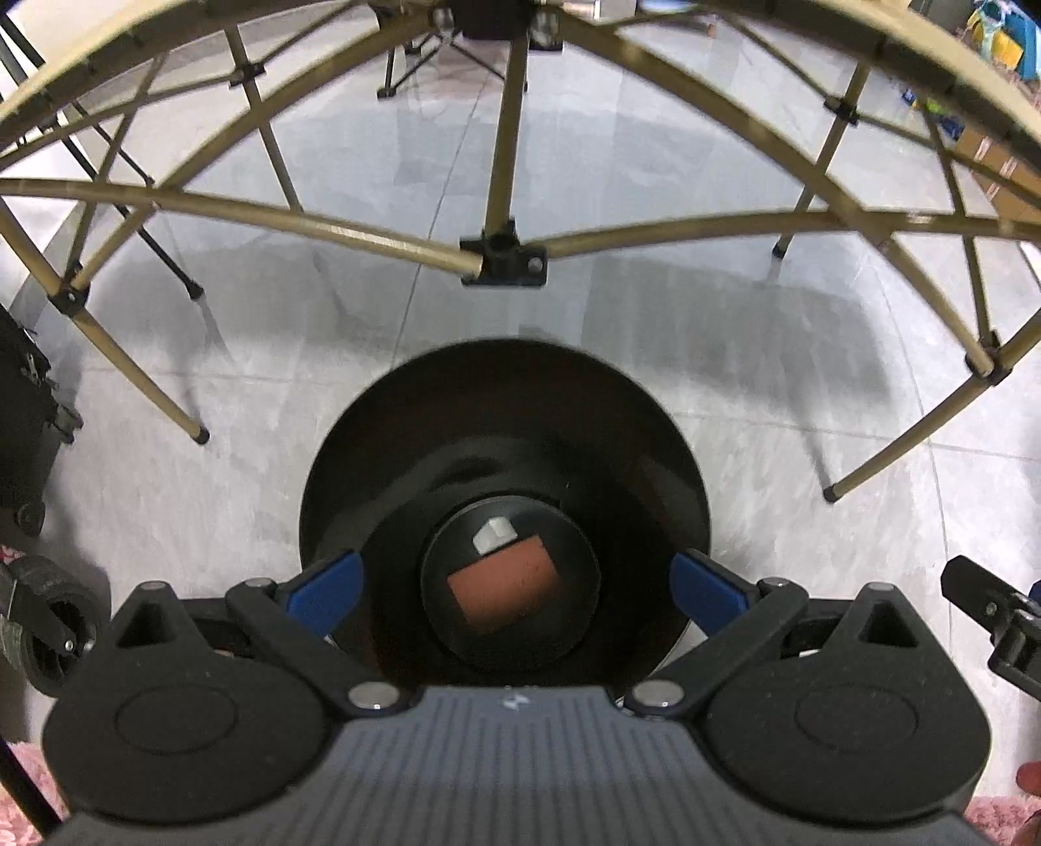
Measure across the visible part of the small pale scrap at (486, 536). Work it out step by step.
Real size: about 4.5 cm
Endpoints: (472, 544), (511, 524)
Size in the image = sqrt((511 - 472)^2 + (544 - 524)^2) = 44 px
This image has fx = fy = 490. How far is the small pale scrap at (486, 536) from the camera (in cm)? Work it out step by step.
Distance from the camera = focal length * real size / size in the image = 490 * 4.5 / 44 = 50.1 cm
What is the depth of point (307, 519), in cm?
23.5
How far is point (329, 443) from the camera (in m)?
0.25
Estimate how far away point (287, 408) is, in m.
0.57
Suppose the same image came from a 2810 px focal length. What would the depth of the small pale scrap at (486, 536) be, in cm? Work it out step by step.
Distance from the camera = focal length * real size / size in the image = 2810 * 4.5 / 44 = 287.4 cm
